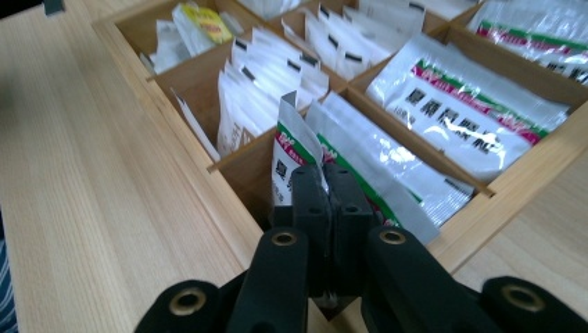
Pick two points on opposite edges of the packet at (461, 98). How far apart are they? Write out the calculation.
Actual size ~ 6.7 cm
Opposite edges: (398, 53), (529, 148)
Size in the image = sqrt((529 - 398)**2 + (148 - 53)**2) = 162 px
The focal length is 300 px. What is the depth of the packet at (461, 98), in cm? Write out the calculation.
Depth = focal length * actual size / size in the image = 300 * 6.7 / 162 = 12.4 cm
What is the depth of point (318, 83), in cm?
13.8
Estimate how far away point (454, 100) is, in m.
0.12
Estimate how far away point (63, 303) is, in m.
0.17
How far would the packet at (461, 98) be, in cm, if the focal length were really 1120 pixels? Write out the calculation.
Depth = focal length * actual size / size in the image = 1120 * 6.7 / 162 = 46.3 cm
